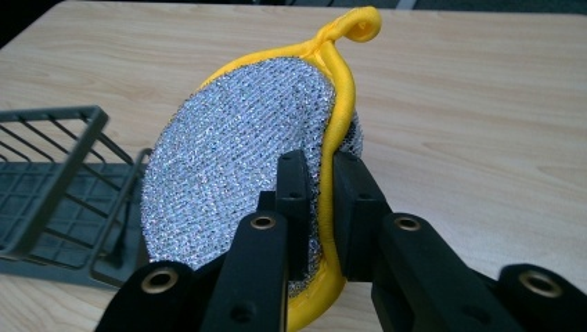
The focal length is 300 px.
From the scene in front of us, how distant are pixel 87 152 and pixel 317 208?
14.8 cm

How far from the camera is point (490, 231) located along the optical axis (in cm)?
19.0

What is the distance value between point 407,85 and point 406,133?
5.5cm

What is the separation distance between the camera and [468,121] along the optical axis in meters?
0.24

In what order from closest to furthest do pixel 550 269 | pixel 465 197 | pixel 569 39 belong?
pixel 550 269
pixel 465 197
pixel 569 39

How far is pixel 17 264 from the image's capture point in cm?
24.2

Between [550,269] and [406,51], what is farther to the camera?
[406,51]

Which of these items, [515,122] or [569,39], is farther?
[569,39]

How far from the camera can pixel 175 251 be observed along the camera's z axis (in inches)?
4.22

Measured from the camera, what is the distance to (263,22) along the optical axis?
0.38m

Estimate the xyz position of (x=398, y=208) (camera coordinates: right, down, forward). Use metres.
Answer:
(0.074, 0.030, 0.212)

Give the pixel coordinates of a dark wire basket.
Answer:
[56,187]

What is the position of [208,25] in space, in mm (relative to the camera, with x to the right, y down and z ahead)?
(-113, -187, 400)

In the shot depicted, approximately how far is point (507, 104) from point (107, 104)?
1.342 ft

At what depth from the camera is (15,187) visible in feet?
0.96

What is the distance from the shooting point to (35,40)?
494 millimetres

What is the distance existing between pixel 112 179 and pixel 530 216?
0.33 metres

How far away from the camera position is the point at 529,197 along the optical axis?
0.645ft
